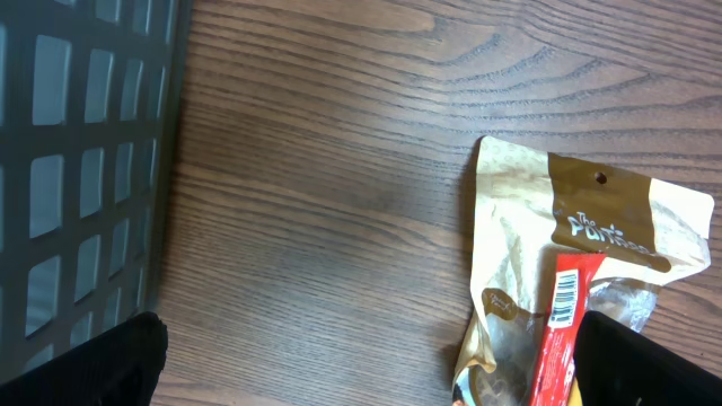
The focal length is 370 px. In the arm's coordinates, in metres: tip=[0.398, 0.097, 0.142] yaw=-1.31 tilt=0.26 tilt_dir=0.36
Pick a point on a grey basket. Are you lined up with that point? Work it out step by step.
Grey basket: pixel (91, 51)
Where the gripper would land: (367, 210)
Error right in the picture ≈ -0.097 m
Error up in the picture ≈ 0.079 m
Picture right, in the arm's axes = (cos(yaw), sin(yaw)) = (cos(-1.31), sin(-1.31)) = (0.258, -0.966)
Picture up, in the arm's axes = (-sin(yaw), cos(yaw)) = (0.966, 0.258)
Move = error right × picture right + error up × picture up = -0.097 × (0.258, -0.966) + 0.079 × (0.966, 0.258) = (0.051, 0.114) m
New position = tip + move = (0.398, 0.097) + (0.051, 0.114) = (0.449, 0.211) m
Length of the move = √(0.051² + 0.114²) = 0.125 m
Lined up (within 0.02 m)? 0.125 ≥ 0.02, so no
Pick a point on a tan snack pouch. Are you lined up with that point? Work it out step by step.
Tan snack pouch: pixel (560, 203)
Where the gripper would land: (367, 210)
Error right in the picture ≈ 0.114 m
Error up in the picture ≈ 0.011 m
Picture right, in the arm's axes = (cos(yaw), sin(yaw)) = (cos(-1.31), sin(-1.31)) = (0.258, -0.966)
Picture up, in the arm's axes = (-sin(yaw), cos(yaw)) = (0.966, 0.258)
Move = error right × picture right + error up × picture up = 0.114 × (0.258, -0.966) + 0.011 × (0.966, 0.258) = (0.040, -0.107) m
New position = tip + move = (0.398, 0.097) + (0.040, -0.107) = (0.438, -0.010) m
Length of the move = √(0.040² + (-0.107)²) = 0.114 m
Lined up (within 0.02 m)? 0.114 ≥ 0.02, so no
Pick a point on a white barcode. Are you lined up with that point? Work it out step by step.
White barcode: pixel (568, 276)
Where the gripper would land: (367, 210)
Error right in the picture ≈ 0.110 m
Error up in the picture ≈ -0.025 m
Picture right, in the arm's axes = (cos(yaw), sin(yaw)) = (cos(-1.31), sin(-1.31)) = (0.258, -0.966)
Picture up, in the arm's axes = (-sin(yaw), cos(yaw)) = (0.966, 0.258)
Move = error right × picture right + error up × picture up = 0.110 × (0.258, -0.966) + (-0.025) × (0.966, 0.258) = (0.004, -0.113) m
New position = tip + move = (0.398, 0.097) + (0.004, -0.113) = (0.402, -0.016) m
Length of the move = √(0.004² + (-0.113)²) = 0.113 m
Lined up (within 0.02 m)? 0.113 ≥ 0.02, so no
